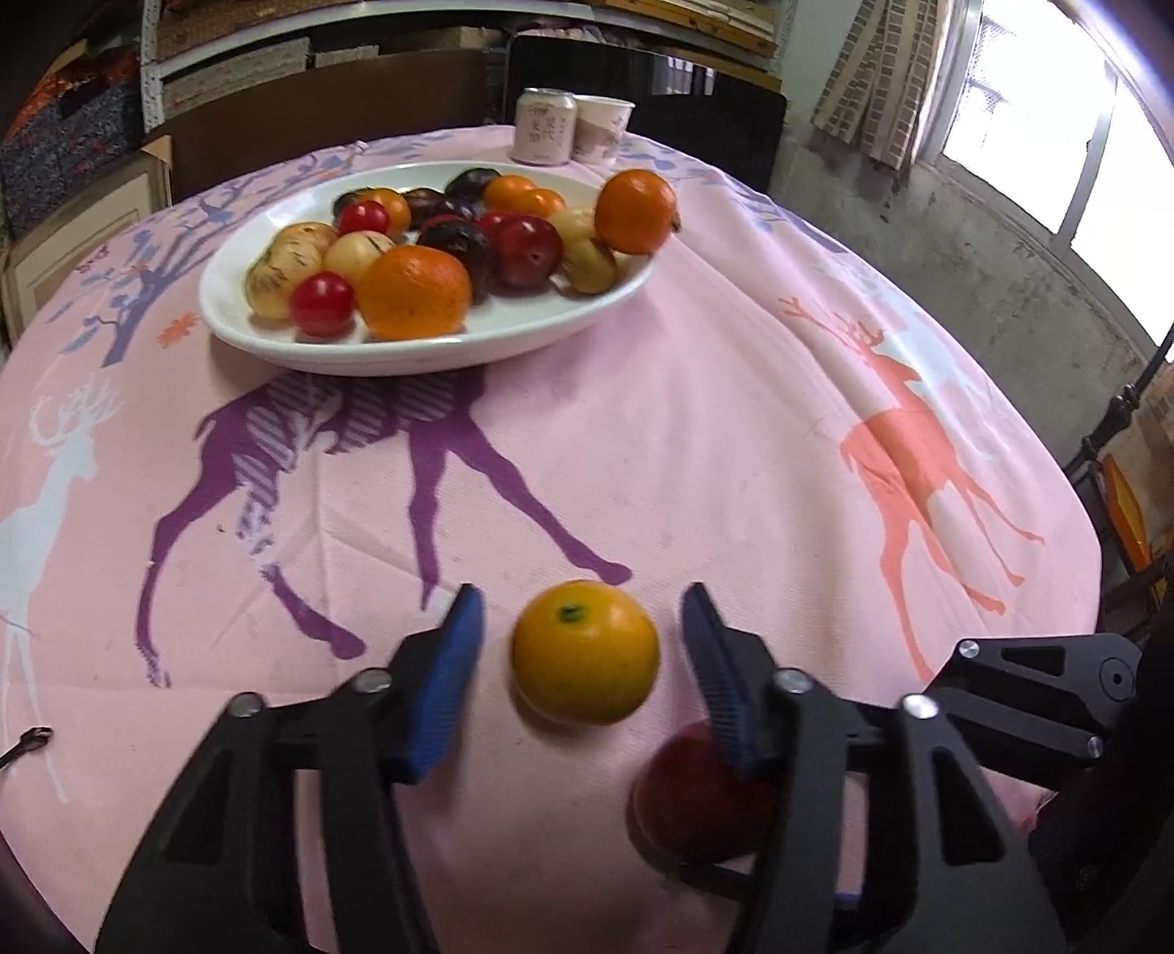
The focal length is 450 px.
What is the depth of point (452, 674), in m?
0.09
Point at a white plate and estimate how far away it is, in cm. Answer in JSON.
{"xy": [499, 336], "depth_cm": 14.5}
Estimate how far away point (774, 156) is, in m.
1.18
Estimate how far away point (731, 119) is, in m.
1.02
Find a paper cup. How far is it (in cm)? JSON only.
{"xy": [601, 120], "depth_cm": 38.1}
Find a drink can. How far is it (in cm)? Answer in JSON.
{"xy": [544, 117], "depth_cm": 35.4}
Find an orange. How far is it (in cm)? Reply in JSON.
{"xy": [585, 654], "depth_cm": 9.0}
